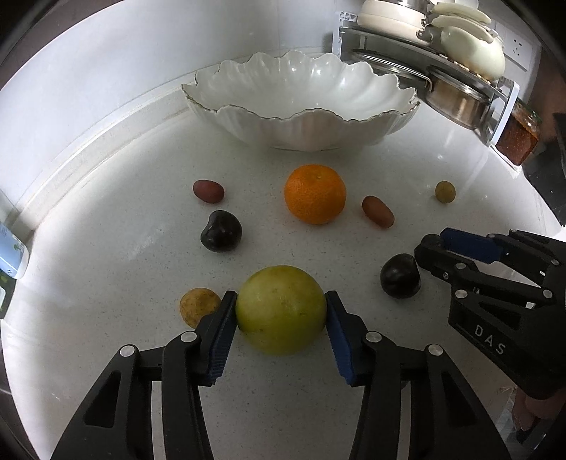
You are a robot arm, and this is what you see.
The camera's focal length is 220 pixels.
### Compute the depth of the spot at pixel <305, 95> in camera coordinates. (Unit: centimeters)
That's 28.0 centimeters.

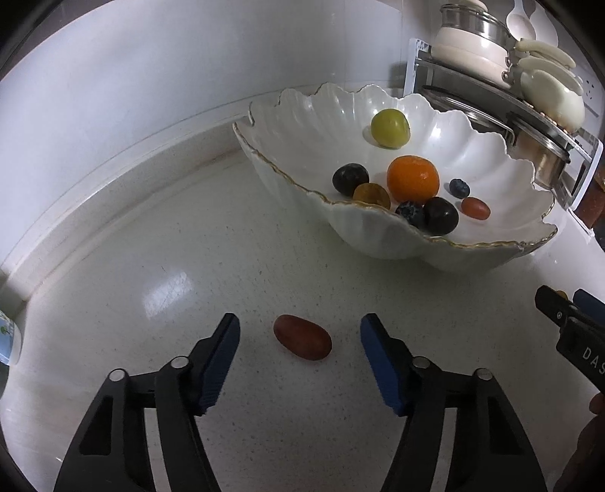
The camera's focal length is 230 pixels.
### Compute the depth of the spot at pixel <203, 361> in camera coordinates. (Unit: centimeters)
That's 7.4 centimeters.

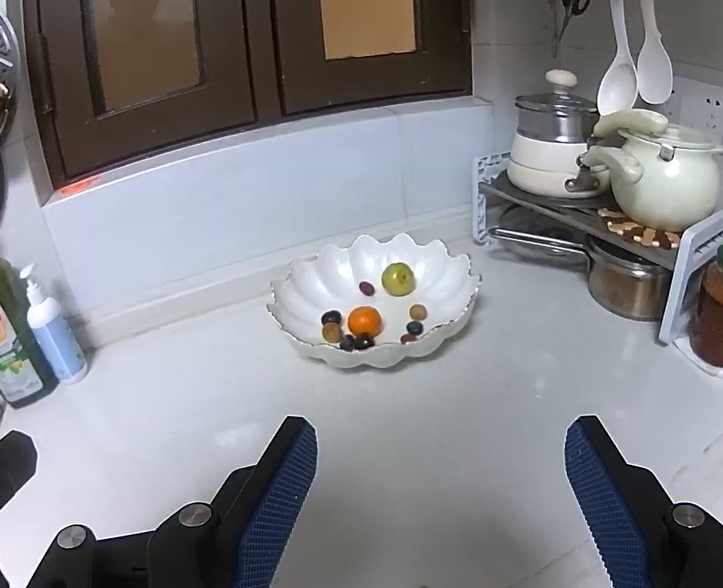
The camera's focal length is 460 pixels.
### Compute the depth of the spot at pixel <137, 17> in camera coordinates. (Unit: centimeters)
That's 56.5 centimeters.

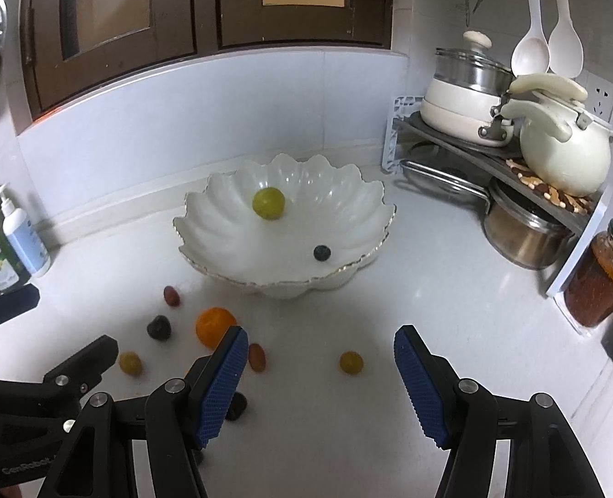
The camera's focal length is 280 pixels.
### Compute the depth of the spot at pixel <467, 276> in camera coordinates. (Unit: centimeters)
That's 34.0 centimeters.

